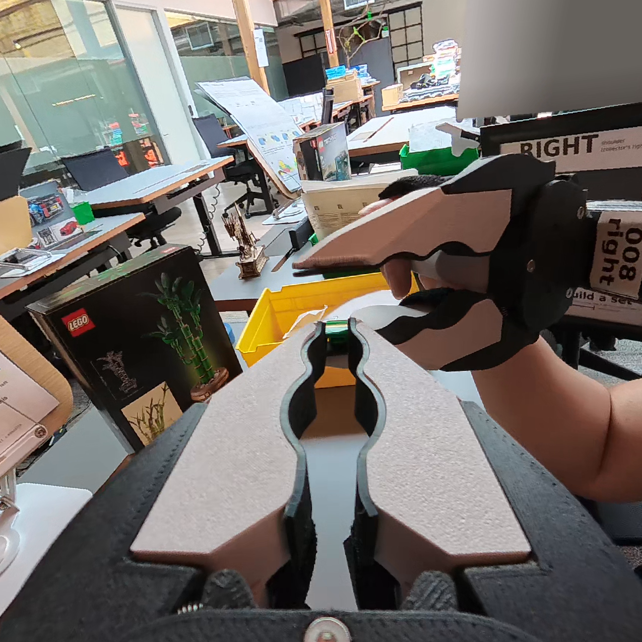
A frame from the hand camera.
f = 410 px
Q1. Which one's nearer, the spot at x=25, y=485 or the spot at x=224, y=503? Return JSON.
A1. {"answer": "spot at x=224, y=503"}

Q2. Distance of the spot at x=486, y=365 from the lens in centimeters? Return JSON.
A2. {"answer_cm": 19.8}

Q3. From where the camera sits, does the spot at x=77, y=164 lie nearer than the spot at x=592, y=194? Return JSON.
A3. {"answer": false}

